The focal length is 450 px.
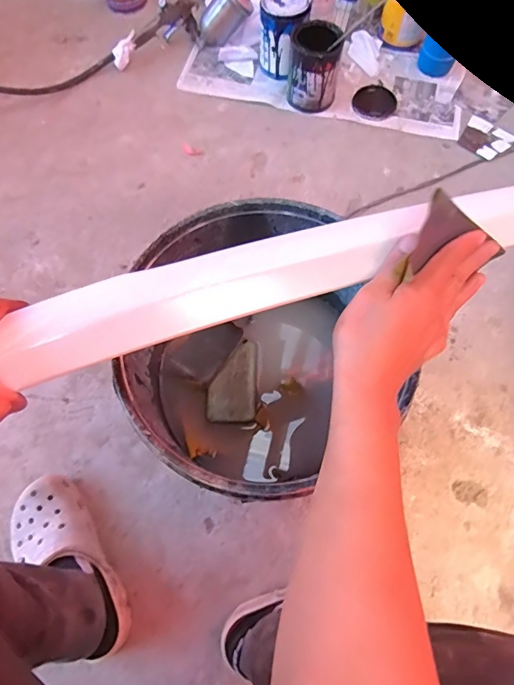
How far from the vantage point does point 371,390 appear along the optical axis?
0.308 m

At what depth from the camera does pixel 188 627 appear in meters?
0.617

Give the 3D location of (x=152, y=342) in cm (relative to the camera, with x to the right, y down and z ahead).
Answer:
(-7.5, 0.0, 32.2)

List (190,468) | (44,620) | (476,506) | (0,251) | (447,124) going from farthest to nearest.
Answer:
(447,124) → (0,251) → (476,506) → (44,620) → (190,468)

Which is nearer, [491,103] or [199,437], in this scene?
[199,437]

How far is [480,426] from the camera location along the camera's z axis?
720 mm

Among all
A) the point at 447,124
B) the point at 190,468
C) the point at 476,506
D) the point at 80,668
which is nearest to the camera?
the point at 190,468

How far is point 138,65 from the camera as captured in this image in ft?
3.384

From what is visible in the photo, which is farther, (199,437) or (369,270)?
(199,437)

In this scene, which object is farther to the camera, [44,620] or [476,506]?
[476,506]

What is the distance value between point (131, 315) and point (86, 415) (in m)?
0.467

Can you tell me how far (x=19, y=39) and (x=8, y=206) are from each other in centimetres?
50.2

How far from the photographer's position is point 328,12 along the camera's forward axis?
1.017 metres

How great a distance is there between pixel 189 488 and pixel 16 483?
26.7 centimetres

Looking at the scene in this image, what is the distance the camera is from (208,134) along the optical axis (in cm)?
94.6

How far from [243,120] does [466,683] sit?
0.990m

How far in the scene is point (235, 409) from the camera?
21.52 inches

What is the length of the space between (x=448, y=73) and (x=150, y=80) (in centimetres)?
67.2

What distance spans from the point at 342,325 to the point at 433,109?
2.841 feet

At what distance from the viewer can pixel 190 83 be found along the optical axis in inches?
39.79

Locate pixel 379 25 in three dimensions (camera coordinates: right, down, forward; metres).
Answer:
(0.286, -0.741, 1.042)

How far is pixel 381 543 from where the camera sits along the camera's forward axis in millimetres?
259

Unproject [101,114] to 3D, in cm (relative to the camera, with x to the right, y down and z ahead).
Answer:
(-33.4, -49.1, 95.9)
